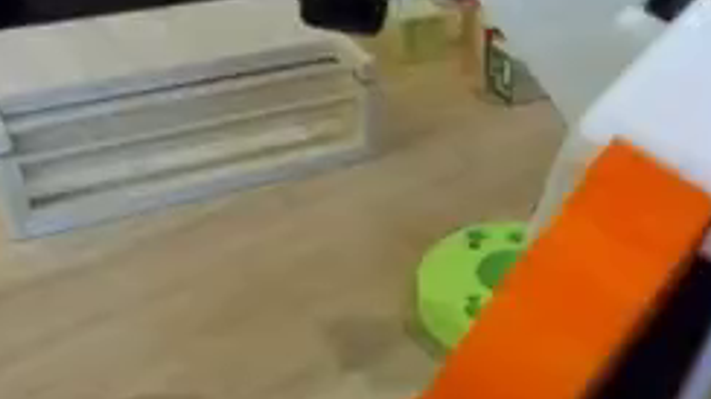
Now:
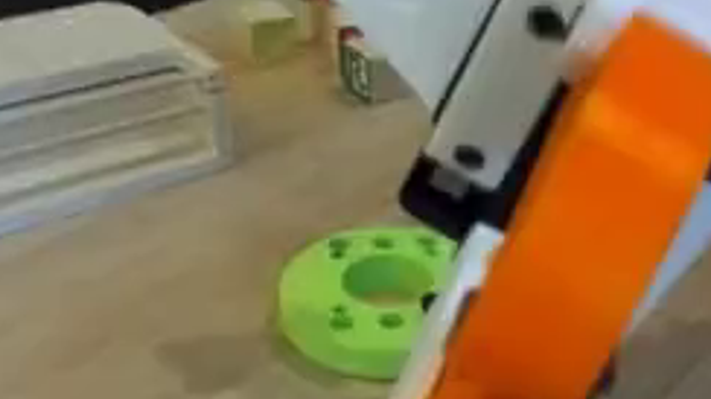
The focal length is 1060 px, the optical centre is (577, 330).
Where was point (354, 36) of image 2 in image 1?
[498, 37]
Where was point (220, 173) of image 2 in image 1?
[366, 161]
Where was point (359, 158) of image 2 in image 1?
[498, 155]
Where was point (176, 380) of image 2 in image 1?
[315, 356]
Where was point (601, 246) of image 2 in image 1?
moved
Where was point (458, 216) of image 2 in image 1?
hidden
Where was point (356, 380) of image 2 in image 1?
hidden
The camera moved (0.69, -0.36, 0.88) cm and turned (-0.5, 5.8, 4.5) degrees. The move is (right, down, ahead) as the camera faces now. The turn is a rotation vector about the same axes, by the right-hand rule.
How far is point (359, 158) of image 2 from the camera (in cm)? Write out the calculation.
Match in image 1: (498, 155)
Lens distortion: small
Without the rotation = (498, 155) rotated by (0.5, -5.8, -4.5) degrees = (375, 154)
Shift in x = 375 − 359 = 16 px
Pixels from centre = 375 − 577 = -202 px
Depth = (focal length × move right − pixels from centre × move ahead) ÷ shift = (1060 × 0.69 − (-202) × 0.88) ÷ 16 = (731.4 − (-177.76)) ÷ 16 = 909.16 ÷ 16 = 56.8 cm
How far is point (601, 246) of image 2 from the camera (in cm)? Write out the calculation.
Match in image 1: it moved, so can't triangulate
Depth ≈ 14.4 cm
